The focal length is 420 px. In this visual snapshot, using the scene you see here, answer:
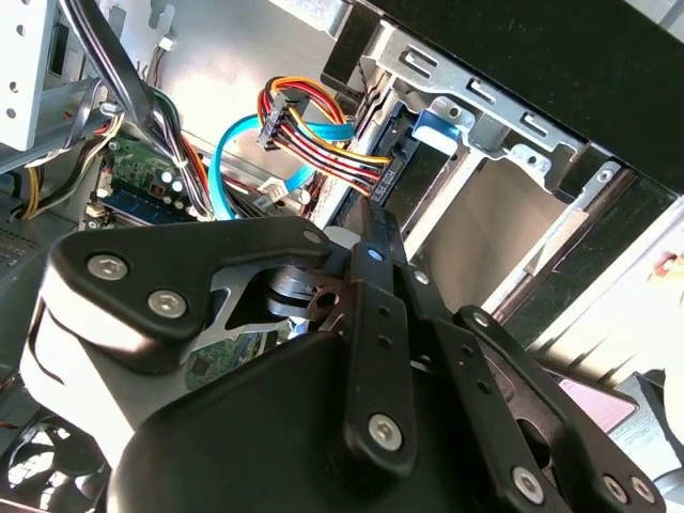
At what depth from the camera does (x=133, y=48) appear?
234 millimetres

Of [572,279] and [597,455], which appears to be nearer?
[597,455]

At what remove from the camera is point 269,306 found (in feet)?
0.361

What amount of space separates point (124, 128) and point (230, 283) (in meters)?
0.273

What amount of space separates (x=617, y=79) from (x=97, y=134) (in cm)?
30.5

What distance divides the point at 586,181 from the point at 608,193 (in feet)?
0.034

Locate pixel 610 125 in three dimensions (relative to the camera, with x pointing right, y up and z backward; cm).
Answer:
(8.7, 4.2, -13.5)

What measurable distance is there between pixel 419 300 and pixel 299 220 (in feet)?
0.129

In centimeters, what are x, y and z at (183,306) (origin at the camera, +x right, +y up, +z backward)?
(-2.7, -0.9, -7.3)

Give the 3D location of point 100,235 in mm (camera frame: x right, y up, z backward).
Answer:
(-45, 3, -78)

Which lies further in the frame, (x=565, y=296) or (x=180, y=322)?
(x=565, y=296)

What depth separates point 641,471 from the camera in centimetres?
8.7

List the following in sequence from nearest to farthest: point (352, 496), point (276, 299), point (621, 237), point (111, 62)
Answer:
point (352, 496)
point (276, 299)
point (621, 237)
point (111, 62)

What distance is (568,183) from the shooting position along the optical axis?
0.493ft

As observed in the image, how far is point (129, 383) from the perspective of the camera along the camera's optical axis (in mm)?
68

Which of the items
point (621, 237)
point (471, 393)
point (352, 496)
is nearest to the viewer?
point (352, 496)

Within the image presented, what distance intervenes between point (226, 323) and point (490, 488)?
66 mm

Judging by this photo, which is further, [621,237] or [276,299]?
[621,237]

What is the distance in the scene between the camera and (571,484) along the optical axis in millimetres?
83

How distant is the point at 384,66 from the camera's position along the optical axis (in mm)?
135

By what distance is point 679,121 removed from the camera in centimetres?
13.4

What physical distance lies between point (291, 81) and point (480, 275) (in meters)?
0.145

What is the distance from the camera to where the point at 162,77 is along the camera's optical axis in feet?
0.980
